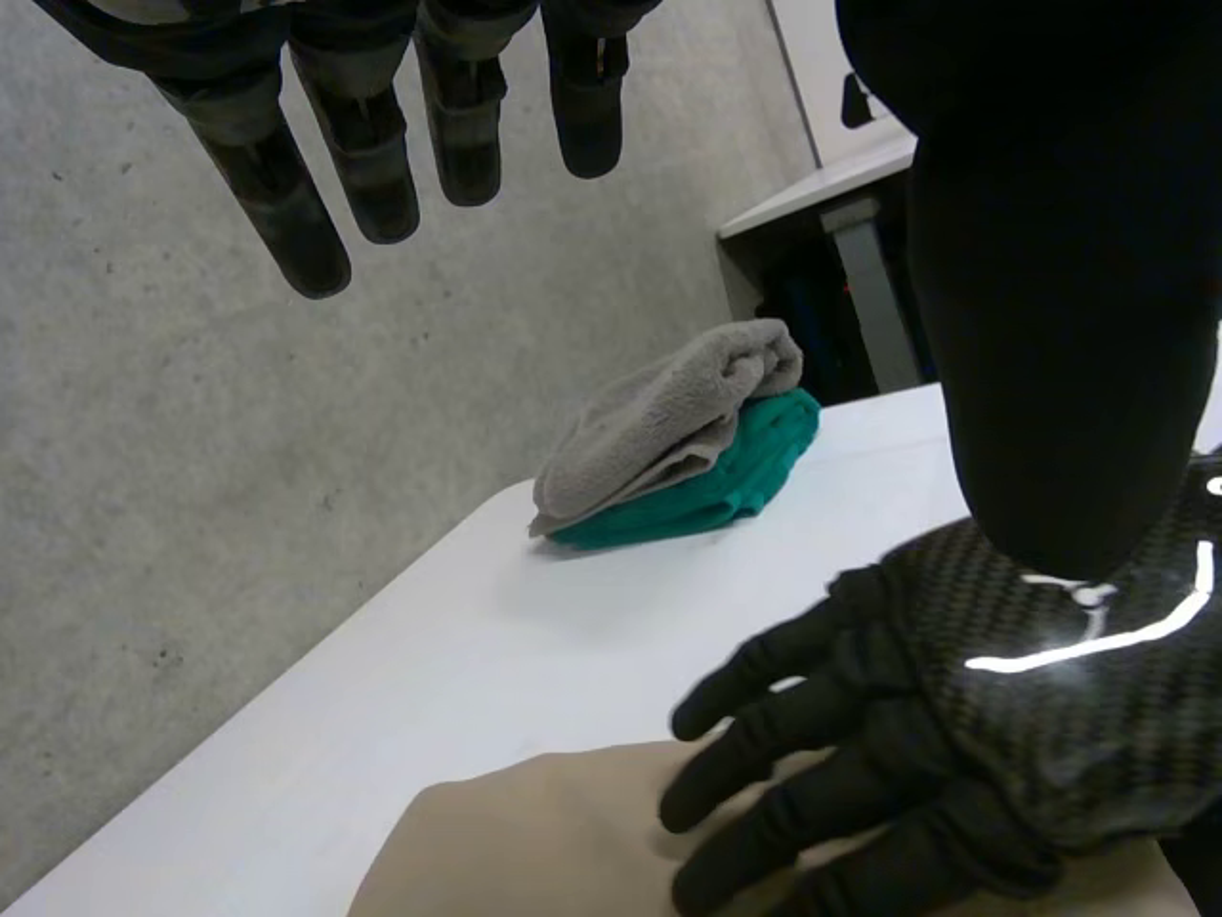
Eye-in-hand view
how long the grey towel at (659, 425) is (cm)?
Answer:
24.5 centimetres
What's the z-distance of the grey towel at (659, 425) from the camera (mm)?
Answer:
529 millimetres
